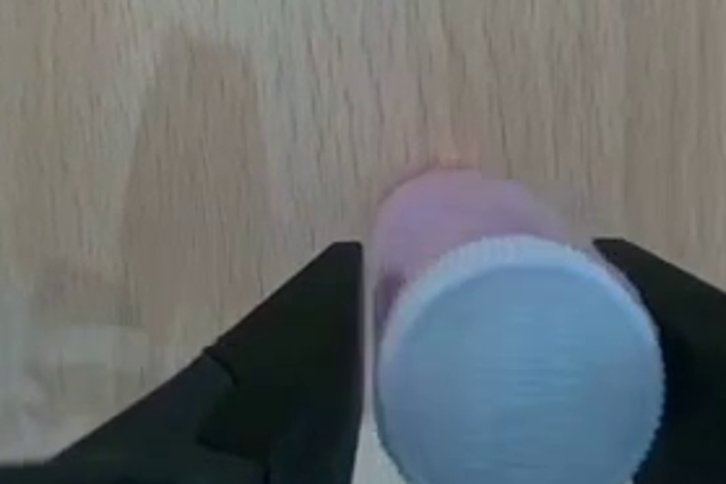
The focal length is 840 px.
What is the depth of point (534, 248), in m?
0.073
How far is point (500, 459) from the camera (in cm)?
7.4
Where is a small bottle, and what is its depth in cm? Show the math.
Location: (516, 339)
Opposite edges: (373, 349), (659, 349)
Apparent size = 659 - 373 = 286 px
Actual size ≈ 2.5 cm
Depth = focal length × actual size / apparent size = 840 × 2.5 / 286 = 7.3 cm
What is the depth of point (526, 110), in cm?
13.5
